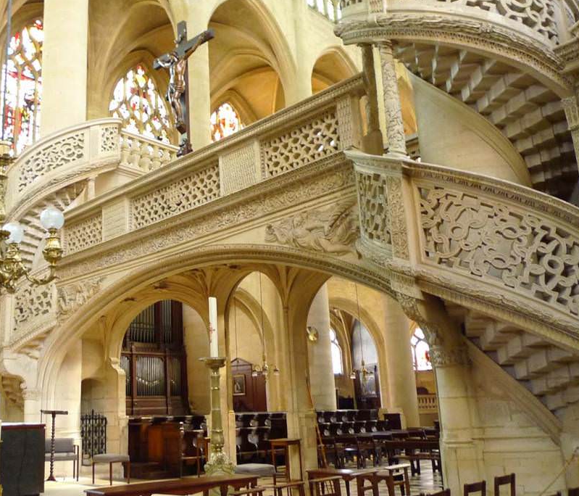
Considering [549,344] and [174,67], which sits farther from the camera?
[174,67]

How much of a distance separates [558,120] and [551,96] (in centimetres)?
30

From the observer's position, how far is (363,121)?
672cm

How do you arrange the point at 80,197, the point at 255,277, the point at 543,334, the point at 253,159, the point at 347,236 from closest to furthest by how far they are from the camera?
1. the point at 543,334
2. the point at 347,236
3. the point at 253,159
4. the point at 80,197
5. the point at 255,277

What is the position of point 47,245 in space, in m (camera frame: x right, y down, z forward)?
(-2.52, -0.03, 6.81)

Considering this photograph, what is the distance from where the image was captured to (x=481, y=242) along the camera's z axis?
5095 millimetres

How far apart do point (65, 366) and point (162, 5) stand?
9709 millimetres

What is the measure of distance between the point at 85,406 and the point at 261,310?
5523 millimetres

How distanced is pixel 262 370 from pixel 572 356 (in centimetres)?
1120

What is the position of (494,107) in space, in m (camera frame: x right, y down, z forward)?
(1.95, -1.33, 6.21)

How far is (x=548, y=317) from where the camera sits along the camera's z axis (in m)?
4.73

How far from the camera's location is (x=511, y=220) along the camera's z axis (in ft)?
16.6

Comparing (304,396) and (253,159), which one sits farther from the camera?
(304,396)

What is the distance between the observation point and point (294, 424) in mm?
10231

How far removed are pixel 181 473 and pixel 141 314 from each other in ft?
20.9

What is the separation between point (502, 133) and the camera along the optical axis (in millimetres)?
6307

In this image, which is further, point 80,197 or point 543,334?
point 80,197

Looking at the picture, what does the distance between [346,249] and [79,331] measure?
584 centimetres

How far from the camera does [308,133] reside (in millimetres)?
7128

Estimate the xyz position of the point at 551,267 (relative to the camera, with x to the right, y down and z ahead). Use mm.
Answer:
(1994, 146, 4996)

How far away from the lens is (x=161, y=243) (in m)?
8.71

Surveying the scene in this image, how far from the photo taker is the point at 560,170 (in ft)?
21.2

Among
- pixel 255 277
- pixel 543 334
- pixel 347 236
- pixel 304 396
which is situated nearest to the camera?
pixel 543 334
